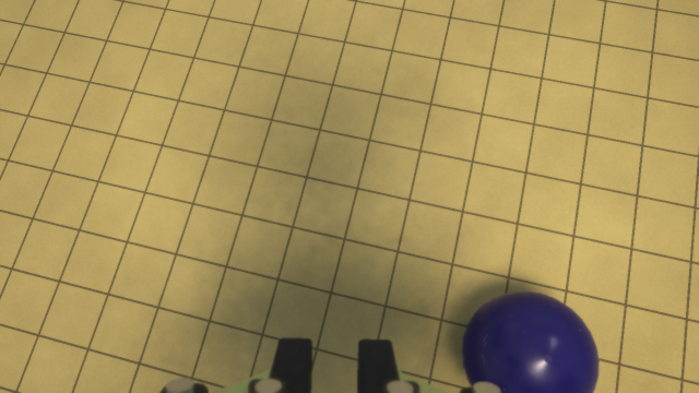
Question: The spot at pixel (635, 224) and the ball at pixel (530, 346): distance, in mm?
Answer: About 84 millimeters apart.

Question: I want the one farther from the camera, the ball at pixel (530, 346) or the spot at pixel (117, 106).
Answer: I'd go with the spot at pixel (117, 106).

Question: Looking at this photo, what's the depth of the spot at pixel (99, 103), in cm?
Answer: Close to 23 centimeters.

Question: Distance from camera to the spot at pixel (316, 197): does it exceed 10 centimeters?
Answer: Yes.

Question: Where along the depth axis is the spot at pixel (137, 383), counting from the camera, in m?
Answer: Roughly 0.19 meters.

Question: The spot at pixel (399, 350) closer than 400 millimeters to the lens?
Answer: Yes.

